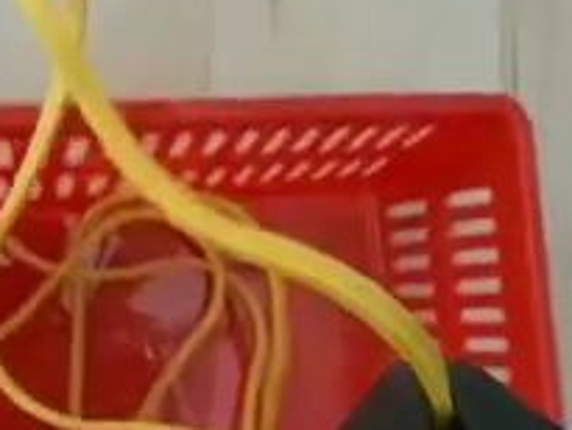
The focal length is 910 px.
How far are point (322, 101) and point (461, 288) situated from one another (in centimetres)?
6.3

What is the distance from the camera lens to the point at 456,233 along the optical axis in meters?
0.22

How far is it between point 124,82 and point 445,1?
0.318 ft

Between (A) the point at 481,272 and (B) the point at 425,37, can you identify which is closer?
(A) the point at 481,272

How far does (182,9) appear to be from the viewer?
0.780ft

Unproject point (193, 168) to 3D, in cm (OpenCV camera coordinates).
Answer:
(-2.0, -1.0, 20.8)

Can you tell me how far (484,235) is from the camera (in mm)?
212

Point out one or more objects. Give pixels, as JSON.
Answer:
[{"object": "yellow rubber band", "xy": [188, 219]}]

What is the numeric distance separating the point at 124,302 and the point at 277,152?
0.179 ft

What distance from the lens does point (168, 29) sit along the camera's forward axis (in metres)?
0.24

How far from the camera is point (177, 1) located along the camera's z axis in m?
0.24

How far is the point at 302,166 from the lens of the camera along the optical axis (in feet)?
0.72

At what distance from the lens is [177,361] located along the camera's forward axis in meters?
0.23

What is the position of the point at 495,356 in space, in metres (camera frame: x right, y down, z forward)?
(0.050, 0.034, 0.211)

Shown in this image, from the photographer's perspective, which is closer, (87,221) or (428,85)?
(87,221)

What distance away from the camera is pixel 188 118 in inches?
7.19

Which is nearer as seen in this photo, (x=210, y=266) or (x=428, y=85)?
(x=210, y=266)

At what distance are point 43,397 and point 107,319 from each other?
0.077 ft
